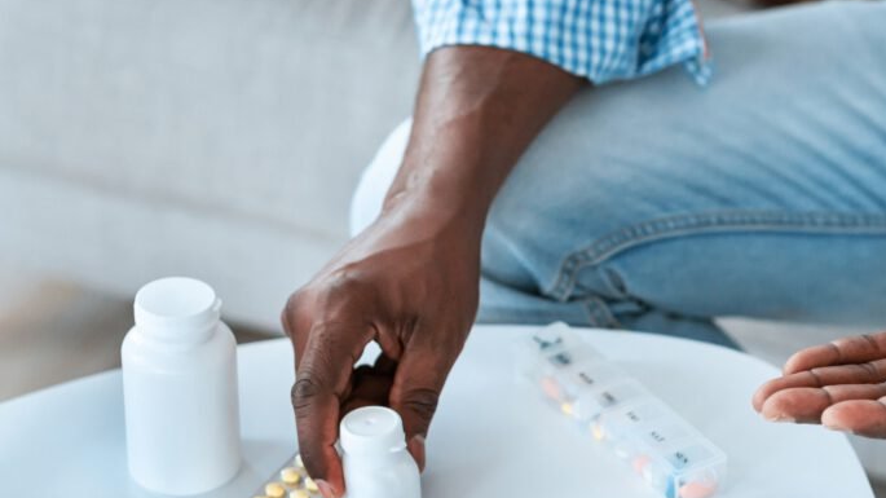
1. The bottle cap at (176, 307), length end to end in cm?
4.1 cm
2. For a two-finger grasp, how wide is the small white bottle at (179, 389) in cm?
5.3 cm
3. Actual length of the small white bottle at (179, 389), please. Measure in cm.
10.3 cm
